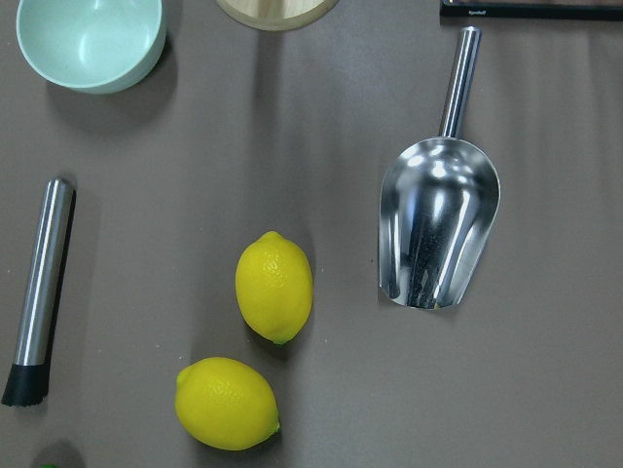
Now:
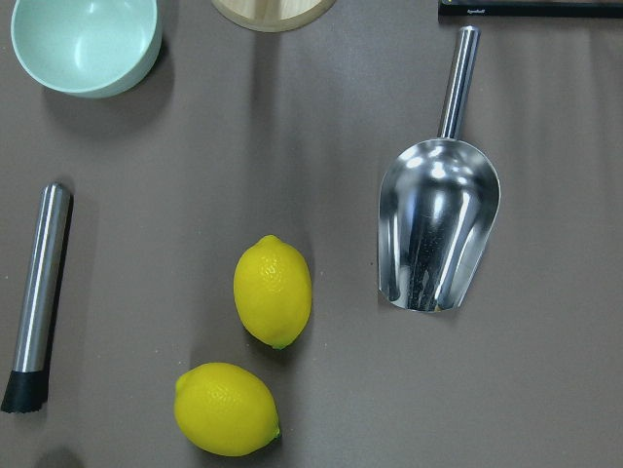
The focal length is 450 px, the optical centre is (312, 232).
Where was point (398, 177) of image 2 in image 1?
[399, 176]
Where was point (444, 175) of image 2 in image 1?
[444, 173]
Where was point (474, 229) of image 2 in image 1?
[474, 228]
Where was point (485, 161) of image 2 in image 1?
[485, 160]
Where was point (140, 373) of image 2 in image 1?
[141, 368]
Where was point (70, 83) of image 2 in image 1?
[74, 78]
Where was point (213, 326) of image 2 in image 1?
[214, 321]
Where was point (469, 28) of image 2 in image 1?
[471, 29]
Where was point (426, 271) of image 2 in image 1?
[426, 270]
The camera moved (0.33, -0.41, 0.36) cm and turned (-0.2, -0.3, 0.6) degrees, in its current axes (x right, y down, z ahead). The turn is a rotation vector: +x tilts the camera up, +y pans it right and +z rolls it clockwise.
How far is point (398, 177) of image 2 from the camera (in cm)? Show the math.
Same point in image 1: (399, 176)
Lens distortion: small
Corrected for the turn = (399, 176) rotated by (0.2, 0.3, -0.6) degrees = (401, 173)
Parallax in y = 173 - 177 = -4 px, too small to triangulate
Estimated depth ~ 37.7 cm
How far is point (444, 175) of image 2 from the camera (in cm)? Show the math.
Same point in image 1: (444, 173)
Lens distortion: small
Corrected for the turn = (444, 173) rotated by (0.2, 0.3, -0.6) degrees = (446, 170)
Parallax in y = 170 - 175 = -5 px, too small to triangulate
Estimated depth ~ 37.2 cm
